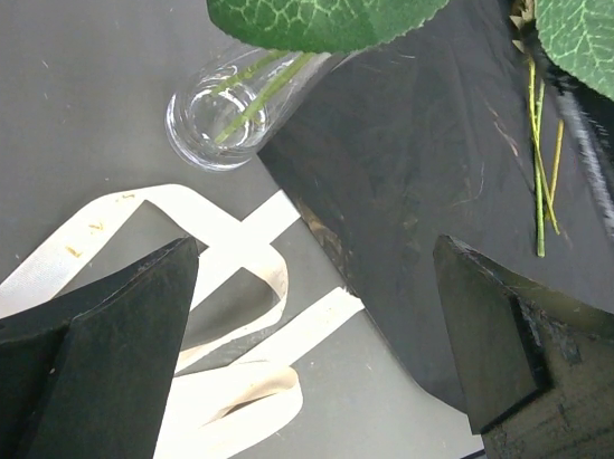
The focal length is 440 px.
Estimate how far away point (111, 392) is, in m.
0.088
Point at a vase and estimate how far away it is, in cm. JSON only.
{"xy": [209, 137], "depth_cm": 29.9}
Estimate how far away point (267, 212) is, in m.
0.321
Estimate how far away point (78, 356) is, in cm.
7.6
